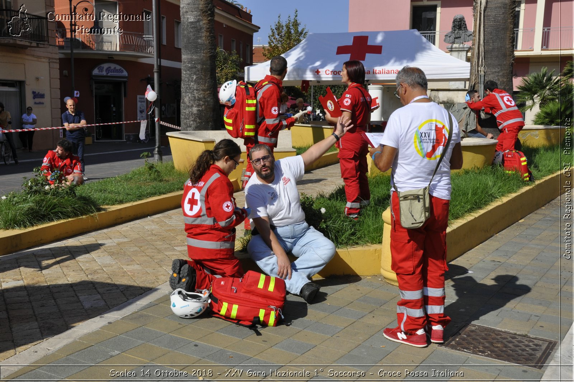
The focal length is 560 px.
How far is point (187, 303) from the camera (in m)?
4.367
